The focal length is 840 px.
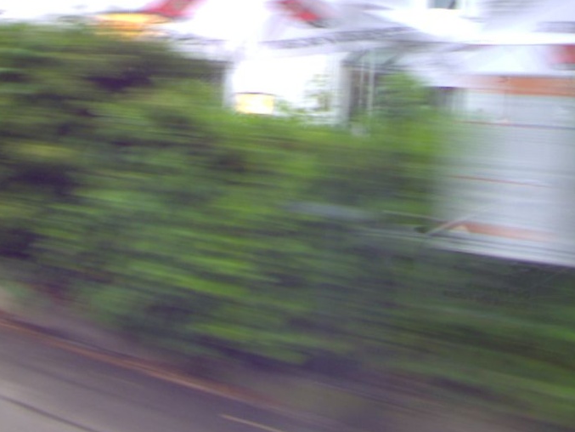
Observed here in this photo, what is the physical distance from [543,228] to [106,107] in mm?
2553

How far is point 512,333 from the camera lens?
4433mm

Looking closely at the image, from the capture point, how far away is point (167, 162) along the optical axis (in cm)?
483

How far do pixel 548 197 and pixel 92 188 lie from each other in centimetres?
258

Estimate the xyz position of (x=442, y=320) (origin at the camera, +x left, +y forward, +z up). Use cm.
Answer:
(-77, 459, -51)

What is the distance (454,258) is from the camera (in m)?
4.67

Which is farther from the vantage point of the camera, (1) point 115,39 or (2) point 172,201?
(1) point 115,39

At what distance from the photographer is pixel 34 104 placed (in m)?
5.46

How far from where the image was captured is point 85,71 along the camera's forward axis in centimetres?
515

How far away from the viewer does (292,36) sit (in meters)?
10.3

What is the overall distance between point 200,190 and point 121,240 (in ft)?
1.87

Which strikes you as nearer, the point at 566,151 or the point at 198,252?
the point at 566,151

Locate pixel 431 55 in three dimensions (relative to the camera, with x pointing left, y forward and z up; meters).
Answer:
(-1.63, 10.00, 1.79)

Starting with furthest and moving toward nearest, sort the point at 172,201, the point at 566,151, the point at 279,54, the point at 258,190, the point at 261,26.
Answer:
1. the point at 279,54
2. the point at 261,26
3. the point at 258,190
4. the point at 172,201
5. the point at 566,151

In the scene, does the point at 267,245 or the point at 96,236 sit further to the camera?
the point at 96,236

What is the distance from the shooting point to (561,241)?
405 cm

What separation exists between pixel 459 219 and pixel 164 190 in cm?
162

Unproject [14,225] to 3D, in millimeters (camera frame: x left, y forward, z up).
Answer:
(1809, 5370, -72)

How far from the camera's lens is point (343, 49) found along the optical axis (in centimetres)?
1020

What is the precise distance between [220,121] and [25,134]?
129 centimetres

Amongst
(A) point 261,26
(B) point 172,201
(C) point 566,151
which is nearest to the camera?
(C) point 566,151

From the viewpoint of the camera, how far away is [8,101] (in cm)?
525

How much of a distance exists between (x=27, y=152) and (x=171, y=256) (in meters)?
1.19
